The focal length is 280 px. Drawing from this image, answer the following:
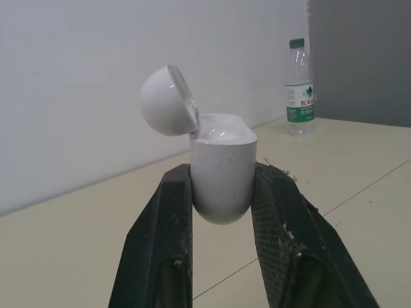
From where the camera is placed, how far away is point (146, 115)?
0.082 m

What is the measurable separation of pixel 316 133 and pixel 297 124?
0.051 m

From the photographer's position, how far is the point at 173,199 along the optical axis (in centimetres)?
7.2

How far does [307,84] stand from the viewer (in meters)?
0.659

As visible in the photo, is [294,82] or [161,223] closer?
[161,223]

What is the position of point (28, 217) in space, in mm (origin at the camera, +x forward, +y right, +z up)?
(504, -324, -117)

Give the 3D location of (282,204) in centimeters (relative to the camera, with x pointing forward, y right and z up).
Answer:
(7.0, 1.9, -1.2)

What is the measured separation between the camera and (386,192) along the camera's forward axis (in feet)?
1.288

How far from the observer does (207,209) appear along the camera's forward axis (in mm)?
87

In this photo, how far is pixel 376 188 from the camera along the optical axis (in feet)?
1.325

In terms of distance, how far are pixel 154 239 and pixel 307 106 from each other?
676 millimetres

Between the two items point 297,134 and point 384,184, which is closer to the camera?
point 384,184

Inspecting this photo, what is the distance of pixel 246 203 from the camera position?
8.8 cm

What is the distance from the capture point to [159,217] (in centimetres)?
6.8

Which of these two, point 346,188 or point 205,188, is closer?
point 205,188

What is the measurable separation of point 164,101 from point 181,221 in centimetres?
3.3

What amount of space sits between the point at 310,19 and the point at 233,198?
94.6 cm
